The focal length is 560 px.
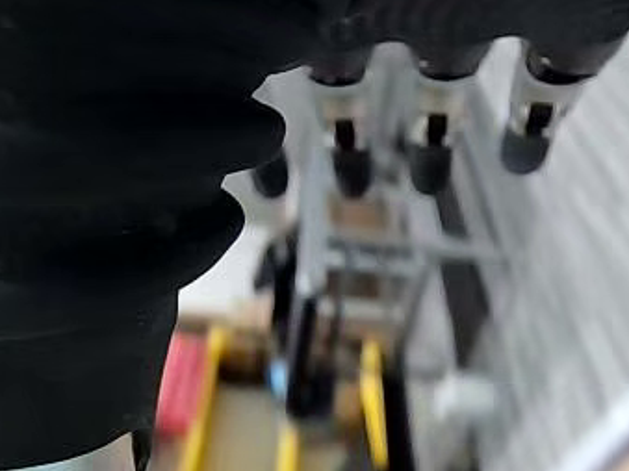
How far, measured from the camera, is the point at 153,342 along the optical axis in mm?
78

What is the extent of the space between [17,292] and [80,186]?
1.4 centimetres

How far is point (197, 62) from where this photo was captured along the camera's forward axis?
0.185ft

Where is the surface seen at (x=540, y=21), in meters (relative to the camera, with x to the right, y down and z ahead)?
(0.033, -0.031, 0.079)

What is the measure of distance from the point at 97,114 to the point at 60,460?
4.7 cm

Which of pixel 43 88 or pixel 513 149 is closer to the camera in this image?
pixel 43 88

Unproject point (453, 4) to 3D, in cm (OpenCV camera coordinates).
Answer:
(2.0, -3.2, 7.7)

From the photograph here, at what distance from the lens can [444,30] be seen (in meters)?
0.08

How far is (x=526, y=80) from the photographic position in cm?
11.4

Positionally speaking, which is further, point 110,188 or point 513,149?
point 513,149

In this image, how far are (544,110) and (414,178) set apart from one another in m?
0.06

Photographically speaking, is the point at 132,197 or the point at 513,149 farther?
the point at 513,149

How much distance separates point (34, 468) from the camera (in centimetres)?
7.2

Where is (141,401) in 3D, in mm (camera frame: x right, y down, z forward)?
(-24, 24, 80)

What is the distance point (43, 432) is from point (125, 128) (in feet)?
0.14

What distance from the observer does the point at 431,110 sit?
142 millimetres

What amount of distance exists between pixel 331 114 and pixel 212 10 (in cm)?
9.5

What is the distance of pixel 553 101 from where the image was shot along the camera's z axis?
0.12 metres

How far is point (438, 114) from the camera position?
14.5cm

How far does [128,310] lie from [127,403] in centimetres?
1.8

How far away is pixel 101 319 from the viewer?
0.07m
